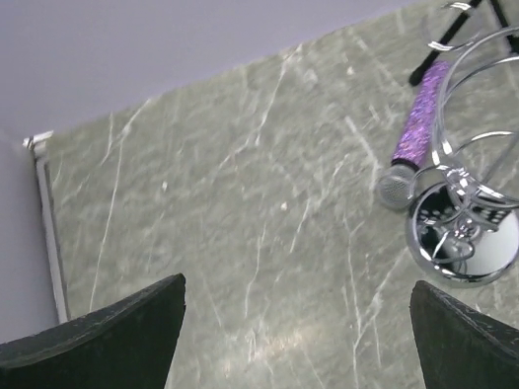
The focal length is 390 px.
[request] How far must the fingertips go to be at the purple glittery stick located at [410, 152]?
[reply] 40.9 cm
